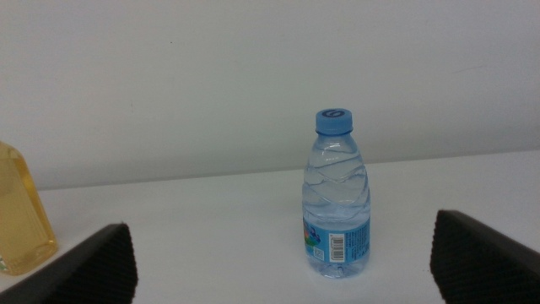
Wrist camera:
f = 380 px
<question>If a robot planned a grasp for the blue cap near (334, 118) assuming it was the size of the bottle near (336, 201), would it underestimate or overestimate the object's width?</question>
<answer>overestimate</answer>
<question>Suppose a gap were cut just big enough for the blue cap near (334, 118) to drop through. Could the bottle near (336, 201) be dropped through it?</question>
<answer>no</answer>
